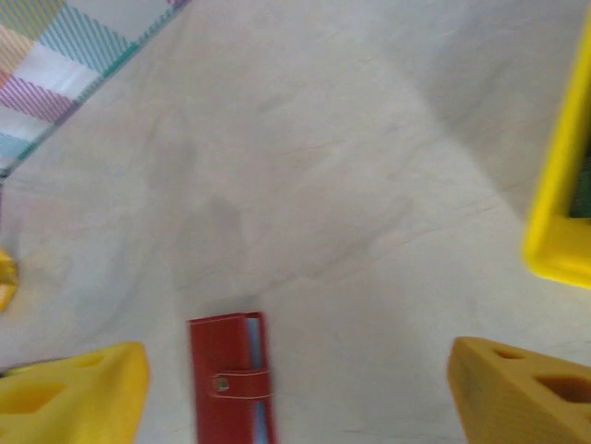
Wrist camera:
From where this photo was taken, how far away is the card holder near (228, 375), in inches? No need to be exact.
11in
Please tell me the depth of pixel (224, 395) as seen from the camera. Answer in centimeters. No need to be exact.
27cm
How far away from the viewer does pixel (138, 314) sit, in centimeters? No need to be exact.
38cm
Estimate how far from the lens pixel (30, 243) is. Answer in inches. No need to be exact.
23in
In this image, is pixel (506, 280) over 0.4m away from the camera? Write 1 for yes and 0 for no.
0
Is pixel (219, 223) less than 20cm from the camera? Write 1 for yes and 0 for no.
0
